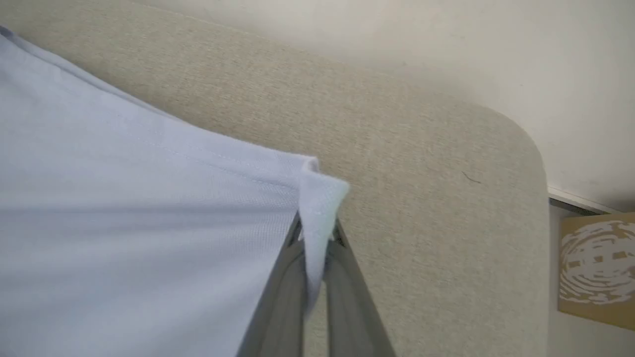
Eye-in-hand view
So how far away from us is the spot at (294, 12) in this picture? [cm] 31.7
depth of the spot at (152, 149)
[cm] 18.5
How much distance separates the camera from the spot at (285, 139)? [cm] 20.9
